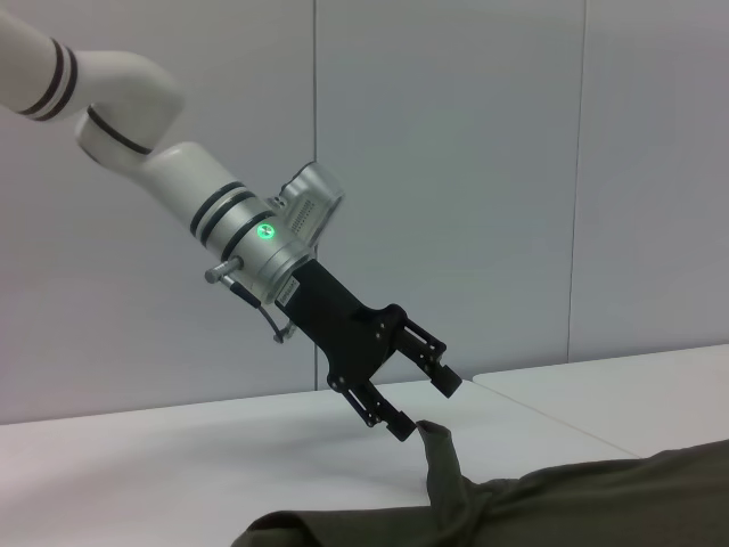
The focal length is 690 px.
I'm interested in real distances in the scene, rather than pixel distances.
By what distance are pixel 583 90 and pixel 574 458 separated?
0.559m

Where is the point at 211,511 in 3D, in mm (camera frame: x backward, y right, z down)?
(-531, -122, 180)

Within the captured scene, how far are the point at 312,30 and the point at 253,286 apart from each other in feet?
1.289

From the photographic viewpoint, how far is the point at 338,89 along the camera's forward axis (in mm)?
837

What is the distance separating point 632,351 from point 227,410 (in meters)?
0.645

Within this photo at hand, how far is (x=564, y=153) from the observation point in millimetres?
982

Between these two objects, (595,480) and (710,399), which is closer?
(595,480)

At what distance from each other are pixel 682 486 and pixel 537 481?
0.388 feet

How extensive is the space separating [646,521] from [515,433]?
218 millimetres

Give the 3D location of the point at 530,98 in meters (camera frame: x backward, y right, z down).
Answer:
(-0.948, 0.217, -0.242)

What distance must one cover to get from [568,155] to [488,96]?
15.7 centimetres

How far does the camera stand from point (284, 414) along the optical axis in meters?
0.767

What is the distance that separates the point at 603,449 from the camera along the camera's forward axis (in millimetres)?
665

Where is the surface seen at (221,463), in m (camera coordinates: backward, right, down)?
(-0.626, -0.135, 0.169)

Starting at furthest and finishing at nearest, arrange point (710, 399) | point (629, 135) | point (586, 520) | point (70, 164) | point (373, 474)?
point (629, 135), point (710, 399), point (70, 164), point (373, 474), point (586, 520)

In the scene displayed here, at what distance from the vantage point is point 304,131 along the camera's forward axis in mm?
827

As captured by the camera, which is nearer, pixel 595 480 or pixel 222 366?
pixel 595 480

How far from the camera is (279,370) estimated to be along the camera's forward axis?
845 mm

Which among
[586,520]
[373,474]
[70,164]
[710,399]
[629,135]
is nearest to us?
[586,520]

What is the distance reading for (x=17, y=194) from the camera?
705 millimetres

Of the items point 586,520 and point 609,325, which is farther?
point 609,325

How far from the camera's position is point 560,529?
0.482 m

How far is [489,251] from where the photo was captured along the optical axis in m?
0.954
